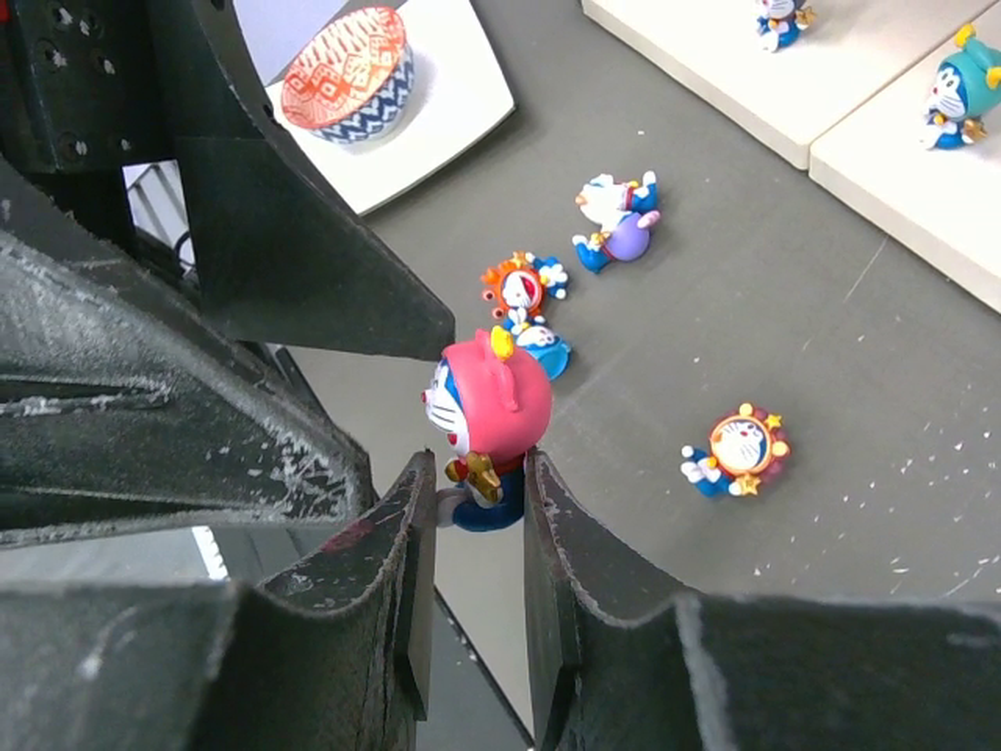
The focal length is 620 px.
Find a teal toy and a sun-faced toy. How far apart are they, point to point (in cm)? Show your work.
Teal toy: at (967, 82), depth ≈ 25.7 cm
Sun-faced toy: at (748, 452), depth ≈ 27.7 cm
Difference across the image ≈ 18.0 cm
Depth difference = 27.7 - 25.7 = 2.0 cm
Straight-line distance = √(difference across the image² + depth difference²) = √(18.0² + 2.0²) = 18.1 cm
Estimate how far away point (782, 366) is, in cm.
31.0
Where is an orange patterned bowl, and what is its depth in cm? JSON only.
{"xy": [349, 85], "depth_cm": 52.0}
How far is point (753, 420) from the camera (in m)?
0.285
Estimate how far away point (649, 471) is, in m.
0.320
